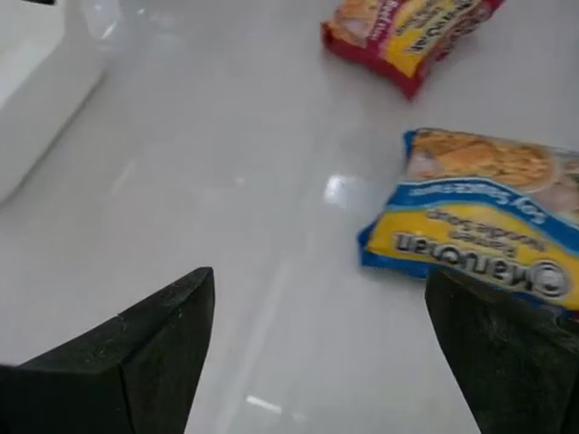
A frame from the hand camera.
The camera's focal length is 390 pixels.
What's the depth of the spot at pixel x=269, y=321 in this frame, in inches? About 9.8 inches from the camera.
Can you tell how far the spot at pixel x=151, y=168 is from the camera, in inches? Maybe 12.4 inches.
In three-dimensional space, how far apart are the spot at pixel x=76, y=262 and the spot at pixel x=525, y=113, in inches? About 14.3 inches.
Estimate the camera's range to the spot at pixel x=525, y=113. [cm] Roughly 31.4 centimetres from the viewpoint.
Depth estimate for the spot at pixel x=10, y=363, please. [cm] Roughly 24.7 centimetres.
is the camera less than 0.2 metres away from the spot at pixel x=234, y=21 nope
